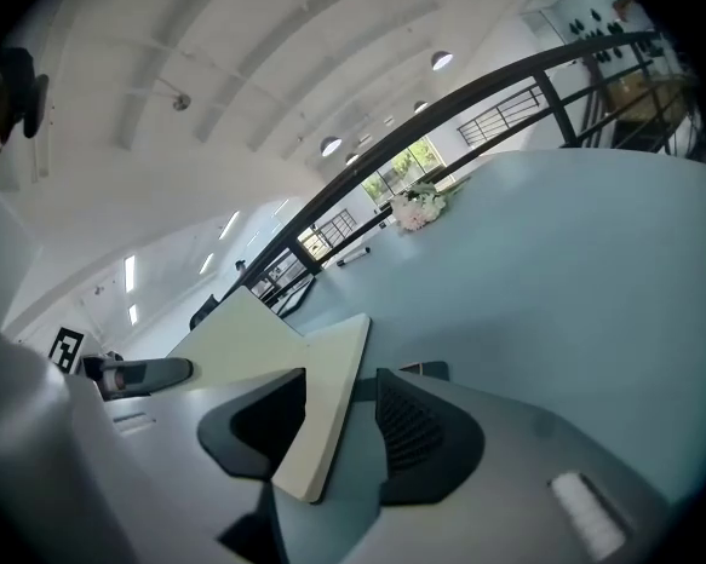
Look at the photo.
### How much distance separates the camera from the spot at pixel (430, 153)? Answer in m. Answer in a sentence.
As far as I can tell, the spot at pixel (430, 153) is 5.21 meters from the camera.

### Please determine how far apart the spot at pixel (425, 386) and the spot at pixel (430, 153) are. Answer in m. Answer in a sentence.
From the spot at pixel (425, 386) to the spot at pixel (430, 153) it is 7.27 meters.

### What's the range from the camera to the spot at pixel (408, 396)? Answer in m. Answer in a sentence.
The distance from the camera to the spot at pixel (408, 396) is 0.07 meters.

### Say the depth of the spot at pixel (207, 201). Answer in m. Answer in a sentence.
The spot at pixel (207, 201) has a depth from the camera of 2.24 meters.

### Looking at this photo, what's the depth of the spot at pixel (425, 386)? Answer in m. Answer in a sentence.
From the lens, the spot at pixel (425, 386) is about 0.07 meters away.

